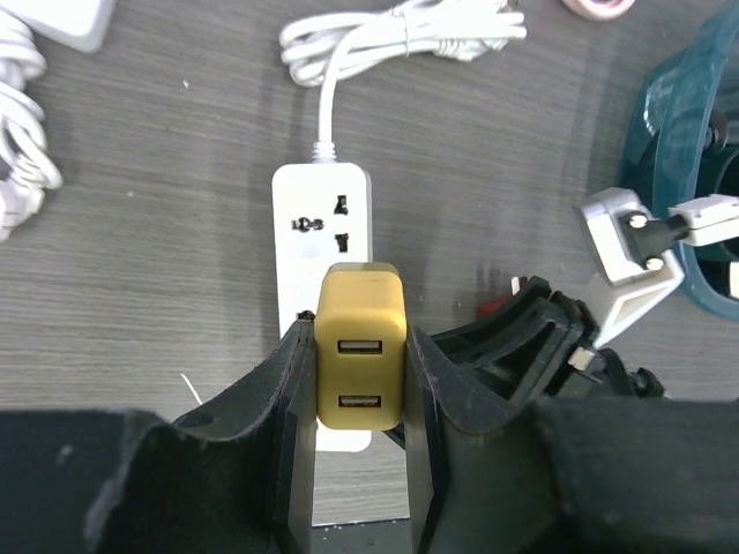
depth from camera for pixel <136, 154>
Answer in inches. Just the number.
10.3
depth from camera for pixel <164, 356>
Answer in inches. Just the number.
11.0
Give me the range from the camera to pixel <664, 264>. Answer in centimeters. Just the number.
19.6
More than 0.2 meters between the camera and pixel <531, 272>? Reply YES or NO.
YES
